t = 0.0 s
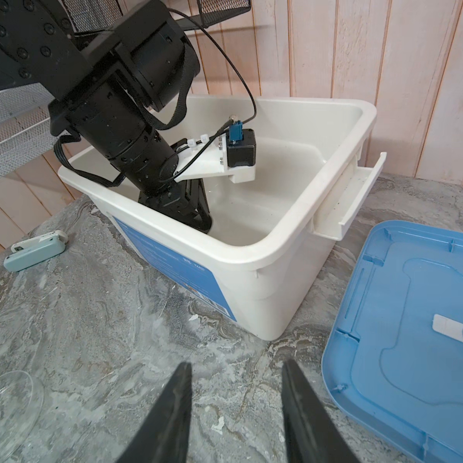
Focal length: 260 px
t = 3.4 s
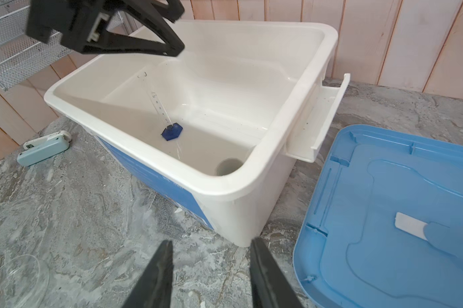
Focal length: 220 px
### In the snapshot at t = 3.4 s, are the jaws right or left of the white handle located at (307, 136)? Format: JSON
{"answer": "left"}

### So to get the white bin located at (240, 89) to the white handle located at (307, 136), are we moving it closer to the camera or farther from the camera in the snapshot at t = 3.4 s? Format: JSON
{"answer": "closer"}

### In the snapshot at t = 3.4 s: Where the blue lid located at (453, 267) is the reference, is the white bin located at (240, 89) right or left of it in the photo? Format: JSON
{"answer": "left"}

